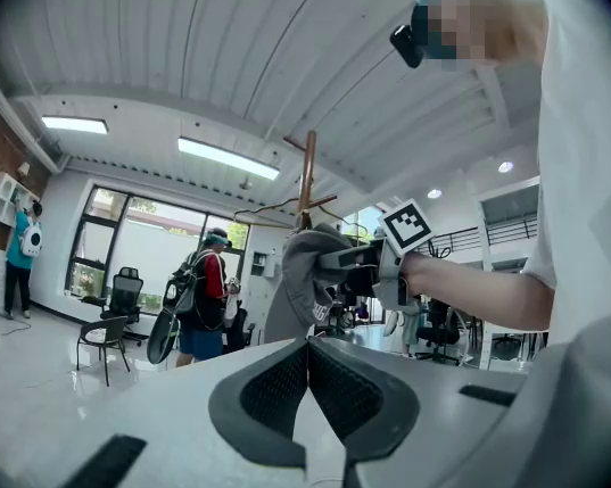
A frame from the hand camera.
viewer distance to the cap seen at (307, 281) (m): 0.29
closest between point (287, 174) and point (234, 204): point (287, 174)
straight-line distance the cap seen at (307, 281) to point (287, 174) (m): 2.62
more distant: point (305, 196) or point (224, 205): point (224, 205)
